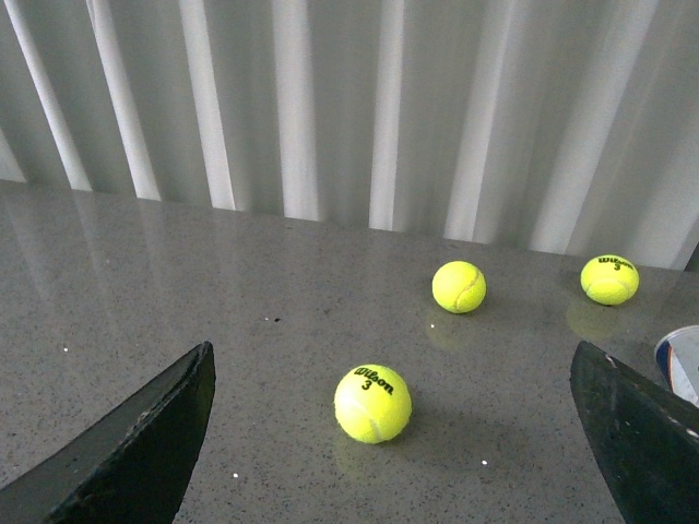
Prompt: Would you say the can is less than 700 mm from the gripper's fingertips? Write 1 for yes and 0 for no.
Response: 1

Prompt: you need to point at the tennis ball seen at (372, 397) - up or down in your camera picture?
Response: down

